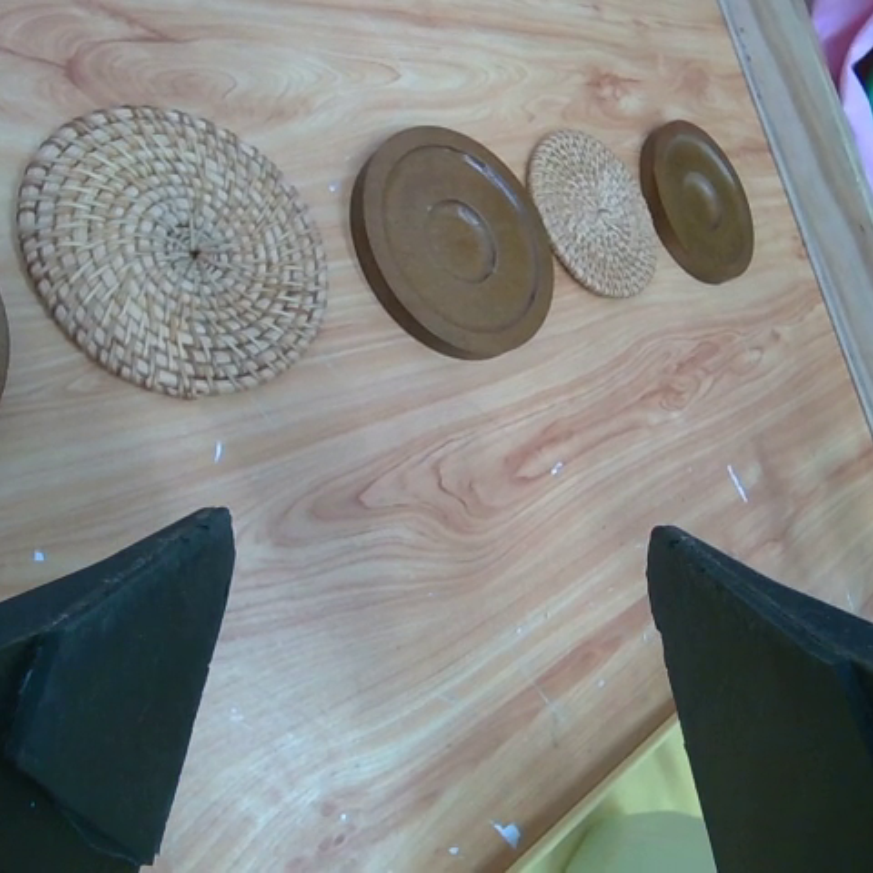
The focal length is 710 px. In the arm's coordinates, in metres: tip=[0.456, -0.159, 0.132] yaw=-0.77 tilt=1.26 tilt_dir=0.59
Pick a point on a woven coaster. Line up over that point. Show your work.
Woven coaster: at (171, 250)
Going straight down, the gripper lands at: (243, 583)
Error right in the image ≈ -0.043 m
Error up in the image ≈ 0.109 m
Image right, in the arm's axes = (cos(yaw), sin(yaw)) = (cos(-0.77), sin(-0.77)) = (0.718, -0.696)
Image up, in the arm's axes = (-sin(yaw), cos(yaw)) = (0.696, 0.718)
Move = error right × image right + error up × image up = -0.043 × (0.718, -0.696) + 0.109 × (0.696, 0.718) = (0.045, 0.108) m
Target = tip + move = (0.456, -0.159) + (0.045, 0.108) = (0.501, -0.051) m
Length of the move = √(0.045² + 0.108²) = 0.117 m
Lined up before the move (within 0.02 m)? 0.117 ≥ 0.02, so no
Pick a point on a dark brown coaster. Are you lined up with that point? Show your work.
Dark brown coaster: at (693, 191)
Going straight down, the gripper lands at: (243, 583)
Error right in the image ≈ 0.266 m
Error up in the image ≈ 0.277 m
Image right, in the arm's axes = (cos(yaw), sin(yaw)) = (cos(-0.77), sin(-0.77)) = (0.718, -0.696)
Image up, in the arm's axes = (-sin(yaw), cos(yaw)) = (0.696, 0.718)
Move = error right × image right + error up × image up = 0.266 × (0.718, -0.696) + 0.277 × (0.696, 0.718) = (0.384, 0.014) m
Target = tip + move = (0.456, -0.159) + (0.384, 0.014) = (0.840, -0.145) m
Length of the move = √(0.384² + 0.014²) = 0.384 m
Lined up (within 0.02 m)? 0.384 ≥ 0.02, so no
